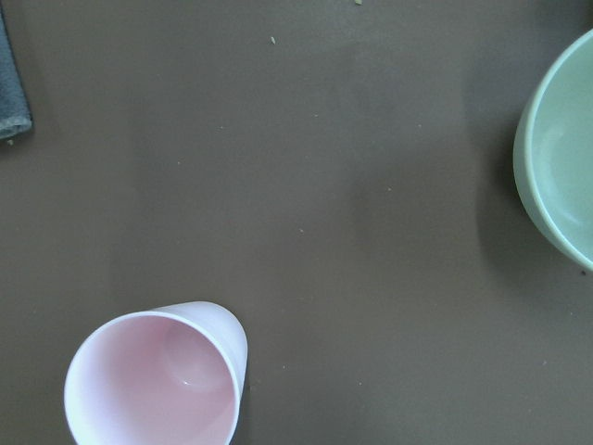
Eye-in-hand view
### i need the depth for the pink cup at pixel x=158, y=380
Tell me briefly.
Its depth is about 25.4 cm.

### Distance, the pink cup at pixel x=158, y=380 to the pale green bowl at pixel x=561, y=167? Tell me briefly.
I get 26.5 cm.

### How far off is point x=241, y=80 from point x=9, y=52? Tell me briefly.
Roughly 14.9 cm in a straight line.

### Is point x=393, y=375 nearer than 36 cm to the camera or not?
yes

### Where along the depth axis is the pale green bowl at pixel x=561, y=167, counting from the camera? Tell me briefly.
24.6 cm from the camera.

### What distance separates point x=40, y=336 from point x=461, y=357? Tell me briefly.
Just about 26.4 cm.

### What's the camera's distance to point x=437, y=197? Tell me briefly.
25.8 cm.

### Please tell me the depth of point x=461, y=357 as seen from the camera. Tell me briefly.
It's roughly 25.7 cm from the lens.

